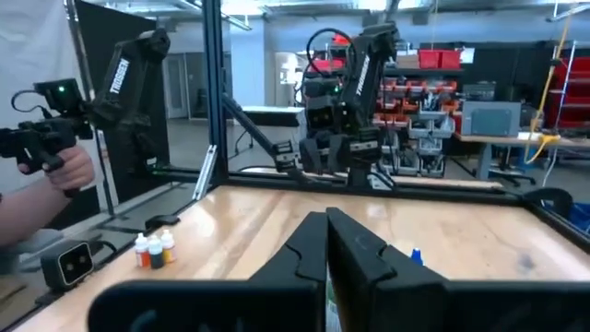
more distant of the surface at (50, 38) / the surface at (446, 242): surface at (50, 38)
the surface at (72, 211) camera range (feet): 7.1
distance camera to the surface at (472, 72) (feet): 12.5
distance camera to the surface at (547, 44) (feet): 11.9
the surface at (173, 25) distance to camera (feet): 14.8
depth at the surface at (430, 167) (feet): 7.0
